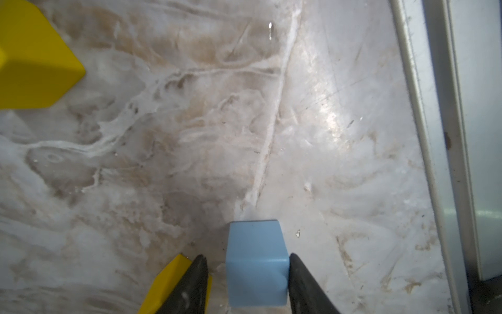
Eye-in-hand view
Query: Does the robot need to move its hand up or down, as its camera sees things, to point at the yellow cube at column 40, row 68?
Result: up
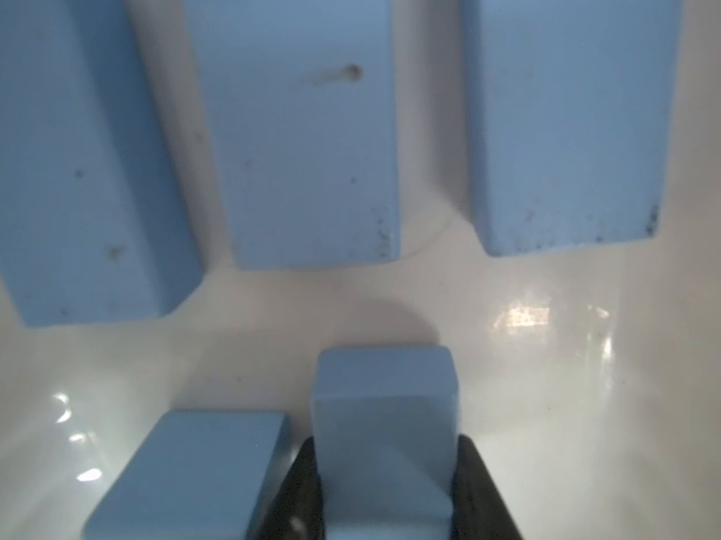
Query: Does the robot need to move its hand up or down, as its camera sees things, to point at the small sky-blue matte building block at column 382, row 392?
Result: up
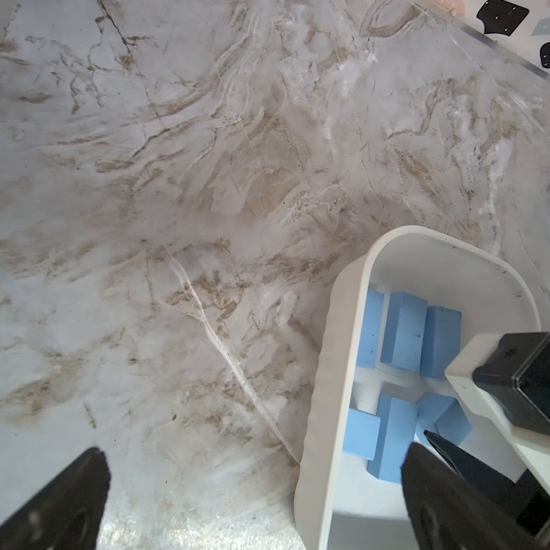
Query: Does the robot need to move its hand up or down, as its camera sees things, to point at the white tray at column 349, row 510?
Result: down
